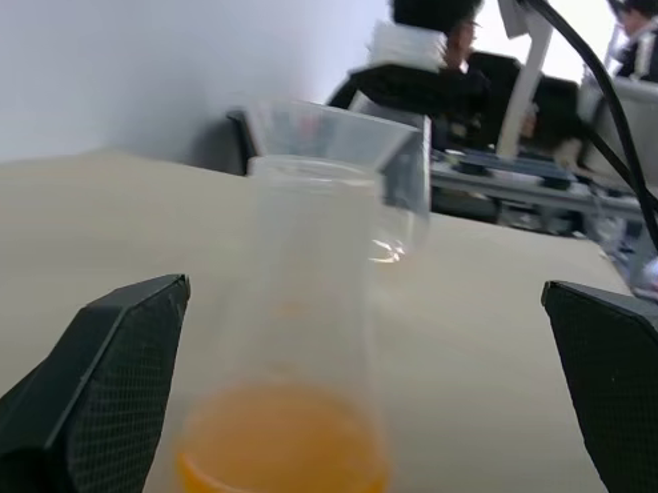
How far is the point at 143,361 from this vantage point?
2.99 inches

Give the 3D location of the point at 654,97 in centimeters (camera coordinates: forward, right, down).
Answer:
(29.9, 18.7, -8.5)

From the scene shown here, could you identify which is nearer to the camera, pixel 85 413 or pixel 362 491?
pixel 85 413

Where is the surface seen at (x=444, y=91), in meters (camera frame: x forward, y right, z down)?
(0.298, 0.065, -0.088)

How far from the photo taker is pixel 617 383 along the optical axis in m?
0.074

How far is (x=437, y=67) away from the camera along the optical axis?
0.300 meters

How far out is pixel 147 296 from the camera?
8.2cm

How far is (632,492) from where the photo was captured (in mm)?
69

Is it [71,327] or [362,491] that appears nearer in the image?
[71,327]

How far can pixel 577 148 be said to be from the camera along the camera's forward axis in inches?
12.13

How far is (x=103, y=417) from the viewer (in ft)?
0.207

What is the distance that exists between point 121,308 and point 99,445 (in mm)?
20

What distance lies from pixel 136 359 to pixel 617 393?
6.8cm

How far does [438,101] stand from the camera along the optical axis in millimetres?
300

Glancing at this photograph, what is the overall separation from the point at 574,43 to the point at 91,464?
0.922 feet

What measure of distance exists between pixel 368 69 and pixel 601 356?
0.260 m

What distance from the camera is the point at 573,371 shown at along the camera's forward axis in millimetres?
88

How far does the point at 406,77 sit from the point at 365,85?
0.079ft

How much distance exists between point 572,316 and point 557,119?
0.807ft

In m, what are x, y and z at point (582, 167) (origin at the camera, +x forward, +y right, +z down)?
(0.315, 0.153, -0.048)
